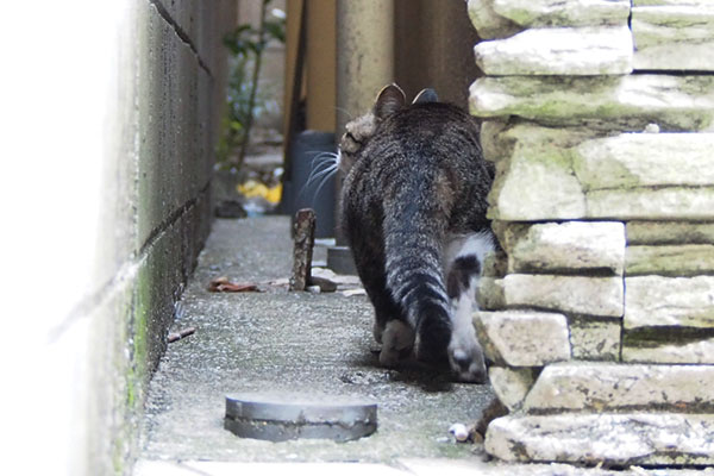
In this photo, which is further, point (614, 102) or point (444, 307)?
point (444, 307)

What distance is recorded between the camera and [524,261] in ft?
17.1

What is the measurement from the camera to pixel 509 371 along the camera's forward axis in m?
5.20

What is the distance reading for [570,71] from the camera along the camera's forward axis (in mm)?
5031

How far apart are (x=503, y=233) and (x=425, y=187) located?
1.45m

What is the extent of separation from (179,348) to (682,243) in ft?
9.76

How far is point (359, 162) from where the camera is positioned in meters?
7.66

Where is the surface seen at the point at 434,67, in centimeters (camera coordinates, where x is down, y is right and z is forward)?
(-96, 44, 1225)

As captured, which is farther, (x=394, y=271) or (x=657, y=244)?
(x=394, y=271)

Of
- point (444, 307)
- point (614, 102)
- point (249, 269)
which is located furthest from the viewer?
point (249, 269)

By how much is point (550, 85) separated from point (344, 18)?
727 cm

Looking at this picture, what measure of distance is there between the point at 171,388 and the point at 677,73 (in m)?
2.07

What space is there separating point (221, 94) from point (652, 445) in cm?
1906

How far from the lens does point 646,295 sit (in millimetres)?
5152

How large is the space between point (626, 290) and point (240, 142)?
895 inches

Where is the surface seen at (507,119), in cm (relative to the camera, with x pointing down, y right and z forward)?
(-29, 37, 533)

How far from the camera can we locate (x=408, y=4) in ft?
44.7

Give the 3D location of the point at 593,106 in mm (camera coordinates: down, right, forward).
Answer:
(-310, 557, 5125)

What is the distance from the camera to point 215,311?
31.4 feet

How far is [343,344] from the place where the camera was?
26.9 feet

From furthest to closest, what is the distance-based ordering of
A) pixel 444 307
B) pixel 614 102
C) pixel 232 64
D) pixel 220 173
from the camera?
pixel 232 64 → pixel 220 173 → pixel 444 307 → pixel 614 102

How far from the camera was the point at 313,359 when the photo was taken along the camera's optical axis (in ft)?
24.8
